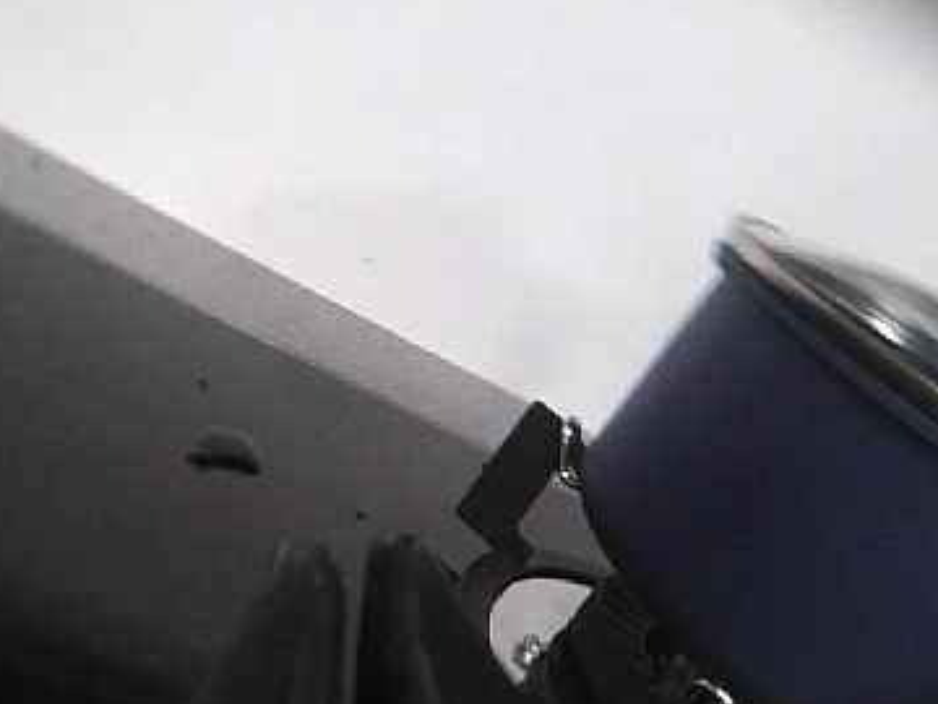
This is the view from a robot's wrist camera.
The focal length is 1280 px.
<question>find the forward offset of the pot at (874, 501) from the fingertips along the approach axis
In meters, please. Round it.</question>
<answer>0.16 m</answer>
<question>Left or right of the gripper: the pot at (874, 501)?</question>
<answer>Right</answer>
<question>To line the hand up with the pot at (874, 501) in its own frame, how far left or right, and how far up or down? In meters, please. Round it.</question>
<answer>0.12 m to the right / 0.08 m down</answer>
